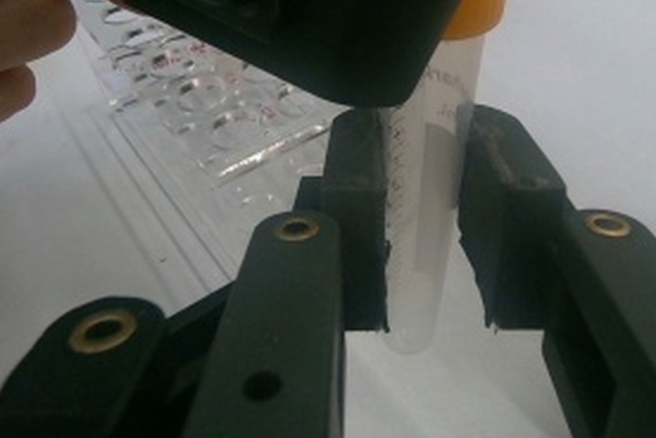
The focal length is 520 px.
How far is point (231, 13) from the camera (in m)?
0.065
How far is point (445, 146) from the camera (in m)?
0.084
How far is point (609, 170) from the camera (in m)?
0.244
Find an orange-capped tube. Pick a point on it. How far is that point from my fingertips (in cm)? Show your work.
Where the fingertips would meet: pixel (425, 194), depth ≈ 11.2 cm
Orange-capped tube: pixel (424, 124), depth ≈ 8.0 cm
Ahead = object depth − fingertip depth = 8.0 − 11.2 = -3.2 cm
Right of the fingertips ≈ -0.3 cm
Down from the fingertips ≈ -1.3 cm
Distance = √(ahead² + right² + down²) = √((-3.2)² + (-0.3)² + (-1.3)²) = 3.5 cm
